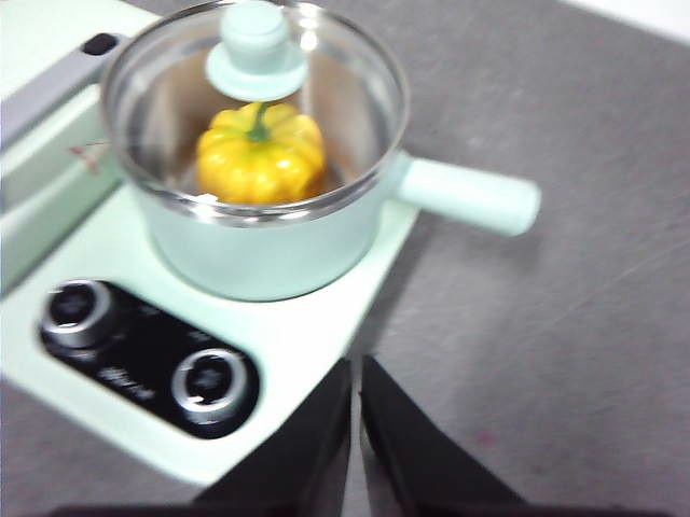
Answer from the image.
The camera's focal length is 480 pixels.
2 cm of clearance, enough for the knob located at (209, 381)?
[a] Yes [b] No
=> b
